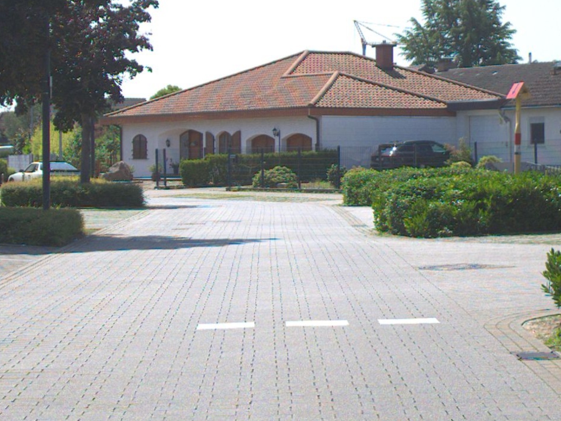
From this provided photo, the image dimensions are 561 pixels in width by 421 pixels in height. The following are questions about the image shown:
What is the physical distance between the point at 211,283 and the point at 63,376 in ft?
27.9

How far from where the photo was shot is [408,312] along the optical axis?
59.1ft

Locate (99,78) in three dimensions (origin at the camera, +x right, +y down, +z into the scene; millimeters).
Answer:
(-5287, -3839, 59687)

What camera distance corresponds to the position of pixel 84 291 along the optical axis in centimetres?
2205

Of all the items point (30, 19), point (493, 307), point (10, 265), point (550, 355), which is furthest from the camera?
point (30, 19)

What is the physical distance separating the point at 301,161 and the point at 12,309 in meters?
57.9

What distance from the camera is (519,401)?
39.9 ft

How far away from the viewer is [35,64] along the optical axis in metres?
35.6

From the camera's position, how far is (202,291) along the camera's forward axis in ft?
68.8

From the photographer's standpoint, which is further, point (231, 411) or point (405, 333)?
point (405, 333)

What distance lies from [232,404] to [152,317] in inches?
236

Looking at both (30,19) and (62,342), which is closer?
(62,342)

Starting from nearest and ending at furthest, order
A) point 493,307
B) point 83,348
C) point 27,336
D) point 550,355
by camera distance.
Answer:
point 550,355 → point 83,348 → point 27,336 → point 493,307

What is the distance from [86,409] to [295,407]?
1238 mm

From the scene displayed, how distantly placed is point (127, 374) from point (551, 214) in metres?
21.4

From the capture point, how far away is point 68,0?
35.1 metres

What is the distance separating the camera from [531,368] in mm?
13732

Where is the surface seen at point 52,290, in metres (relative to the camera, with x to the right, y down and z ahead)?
(-2.48, 0.86, 22.17)

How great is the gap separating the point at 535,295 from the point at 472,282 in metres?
1.84

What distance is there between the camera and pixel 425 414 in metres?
11.6

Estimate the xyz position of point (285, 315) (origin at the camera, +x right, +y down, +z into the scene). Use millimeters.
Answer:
(39, 909, 17921)

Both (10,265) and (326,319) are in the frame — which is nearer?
(326,319)

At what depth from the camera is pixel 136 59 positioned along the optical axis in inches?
2356
